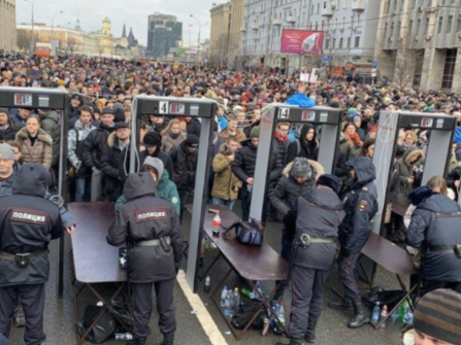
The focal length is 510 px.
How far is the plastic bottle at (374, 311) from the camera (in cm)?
588.1
